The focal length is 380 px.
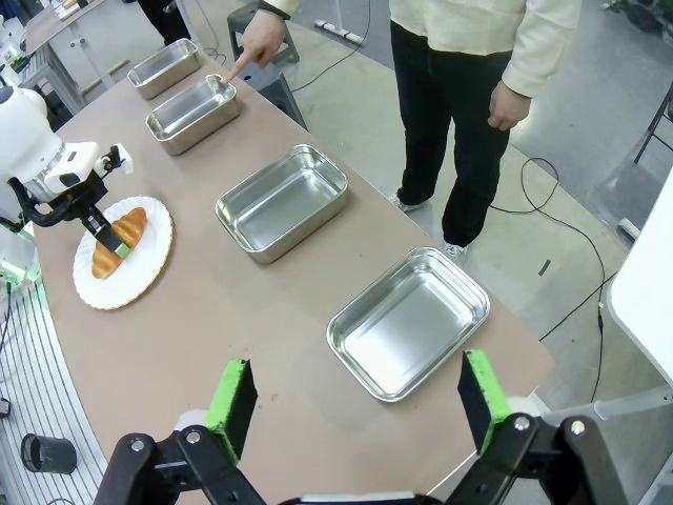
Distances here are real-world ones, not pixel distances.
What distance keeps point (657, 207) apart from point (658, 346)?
0.898 ft

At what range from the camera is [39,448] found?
507 mm

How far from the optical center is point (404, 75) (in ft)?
3.152

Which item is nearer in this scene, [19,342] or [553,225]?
[19,342]

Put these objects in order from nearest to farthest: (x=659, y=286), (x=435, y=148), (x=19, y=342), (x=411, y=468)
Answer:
(x=411, y=468) → (x=659, y=286) → (x=19, y=342) → (x=435, y=148)

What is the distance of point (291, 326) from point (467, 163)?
0.787m

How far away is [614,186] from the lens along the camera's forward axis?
5.094ft

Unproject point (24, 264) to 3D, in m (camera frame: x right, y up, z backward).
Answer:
(-0.849, -0.012, -0.784)

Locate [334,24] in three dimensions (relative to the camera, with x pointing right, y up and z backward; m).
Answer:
(-0.018, 1.730, -2.432)

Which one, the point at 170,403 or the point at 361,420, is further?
the point at 170,403

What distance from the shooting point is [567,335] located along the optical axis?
1293 millimetres

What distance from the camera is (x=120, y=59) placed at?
102.60 inches

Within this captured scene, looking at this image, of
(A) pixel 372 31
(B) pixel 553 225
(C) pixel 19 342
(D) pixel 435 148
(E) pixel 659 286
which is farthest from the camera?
(A) pixel 372 31

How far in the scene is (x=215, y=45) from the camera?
99.82 inches

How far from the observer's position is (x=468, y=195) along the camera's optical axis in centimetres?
117.1

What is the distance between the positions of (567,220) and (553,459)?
5.753ft

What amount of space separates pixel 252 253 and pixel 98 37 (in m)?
3.491

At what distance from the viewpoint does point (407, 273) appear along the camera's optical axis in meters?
0.487

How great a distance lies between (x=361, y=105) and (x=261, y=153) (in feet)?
4.977

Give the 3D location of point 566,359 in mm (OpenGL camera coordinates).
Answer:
(885, -383, -1252)

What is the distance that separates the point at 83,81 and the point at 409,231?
3430 millimetres

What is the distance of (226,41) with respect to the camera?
2545 millimetres

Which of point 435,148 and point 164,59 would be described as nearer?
point 164,59
